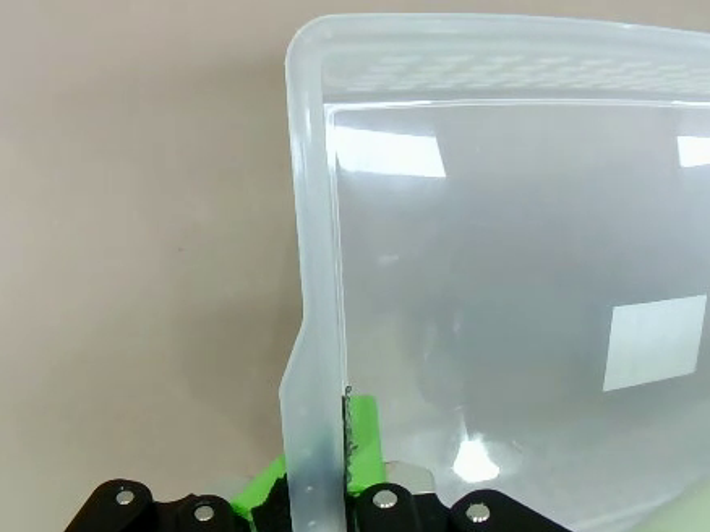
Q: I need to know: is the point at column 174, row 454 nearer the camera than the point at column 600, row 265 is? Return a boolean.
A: False
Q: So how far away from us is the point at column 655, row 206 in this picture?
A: About 0.201m.
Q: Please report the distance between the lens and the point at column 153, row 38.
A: About 0.201m.
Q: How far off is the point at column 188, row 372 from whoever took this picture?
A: About 0.233m.
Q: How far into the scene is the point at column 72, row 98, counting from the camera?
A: About 0.205m.
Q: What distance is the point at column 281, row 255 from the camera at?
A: About 0.218m.
